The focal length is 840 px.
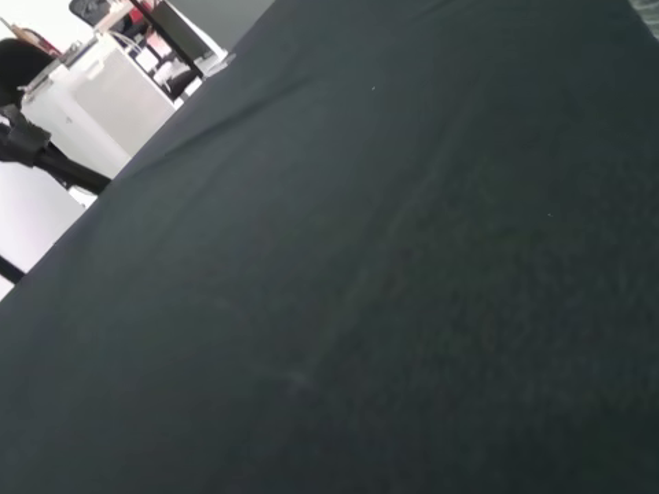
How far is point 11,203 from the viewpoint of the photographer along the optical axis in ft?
8.164

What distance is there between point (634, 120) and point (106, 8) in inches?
327.77

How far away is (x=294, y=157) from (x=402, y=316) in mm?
204

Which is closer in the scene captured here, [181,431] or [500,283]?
[500,283]

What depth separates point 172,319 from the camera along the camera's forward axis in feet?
1.227

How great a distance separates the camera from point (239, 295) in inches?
13.44

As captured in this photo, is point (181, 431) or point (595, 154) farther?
point (181, 431)

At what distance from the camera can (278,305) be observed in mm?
308

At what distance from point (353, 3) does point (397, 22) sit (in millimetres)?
136

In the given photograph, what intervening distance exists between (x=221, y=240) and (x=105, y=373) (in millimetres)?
83

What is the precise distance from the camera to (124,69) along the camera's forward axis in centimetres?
287.5

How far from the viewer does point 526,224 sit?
0.235 meters

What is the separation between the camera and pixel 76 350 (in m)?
0.438

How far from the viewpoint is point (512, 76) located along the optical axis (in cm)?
31.9

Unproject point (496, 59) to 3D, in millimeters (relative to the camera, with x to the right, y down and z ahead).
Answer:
(68, -77, 343)

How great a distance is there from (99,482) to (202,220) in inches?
7.46

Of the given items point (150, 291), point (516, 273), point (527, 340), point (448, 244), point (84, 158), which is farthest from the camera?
point (84, 158)

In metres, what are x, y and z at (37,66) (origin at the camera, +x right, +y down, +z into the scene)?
(-1.109, -0.689, 3.183)

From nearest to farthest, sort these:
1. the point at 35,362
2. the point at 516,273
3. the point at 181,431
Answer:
the point at 516,273 < the point at 181,431 < the point at 35,362

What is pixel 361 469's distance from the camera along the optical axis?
204 mm

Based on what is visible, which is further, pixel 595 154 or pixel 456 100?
pixel 456 100

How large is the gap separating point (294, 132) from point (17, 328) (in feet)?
0.817

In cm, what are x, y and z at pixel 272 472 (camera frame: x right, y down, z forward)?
(-1.5, 6.1, 22.9)
